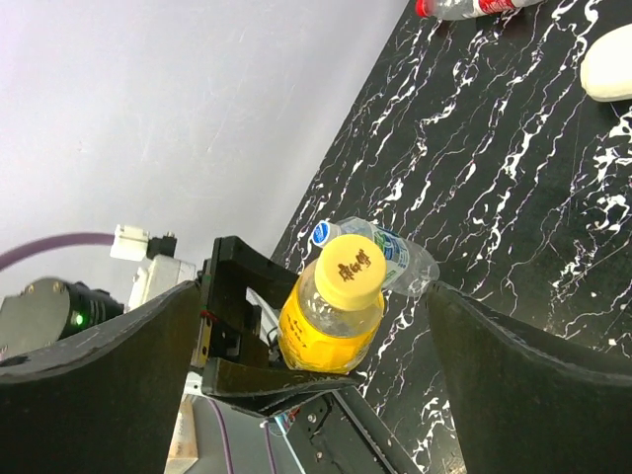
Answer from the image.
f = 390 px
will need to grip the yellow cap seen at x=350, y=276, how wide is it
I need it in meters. approx. 0.030 m
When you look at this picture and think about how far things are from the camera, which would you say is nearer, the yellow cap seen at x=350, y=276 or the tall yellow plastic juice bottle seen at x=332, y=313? the yellow cap
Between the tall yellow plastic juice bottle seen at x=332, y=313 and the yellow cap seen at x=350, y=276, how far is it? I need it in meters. approx. 0.034 m
